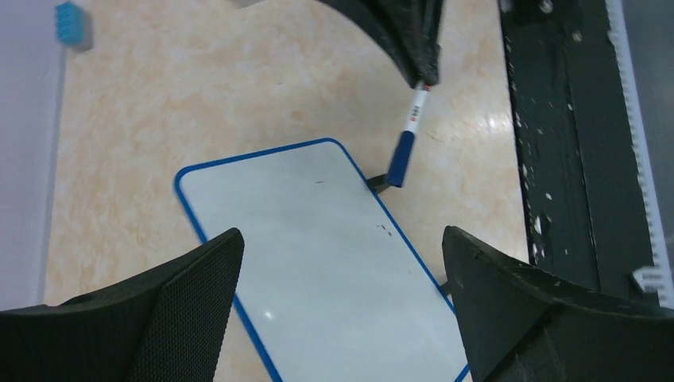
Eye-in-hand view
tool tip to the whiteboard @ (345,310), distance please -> 18.3 cm
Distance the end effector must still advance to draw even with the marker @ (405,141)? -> 8.8 cm
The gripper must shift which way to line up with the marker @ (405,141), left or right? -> right
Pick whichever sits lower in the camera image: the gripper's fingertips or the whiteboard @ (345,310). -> the whiteboard @ (345,310)
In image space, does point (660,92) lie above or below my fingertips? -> above
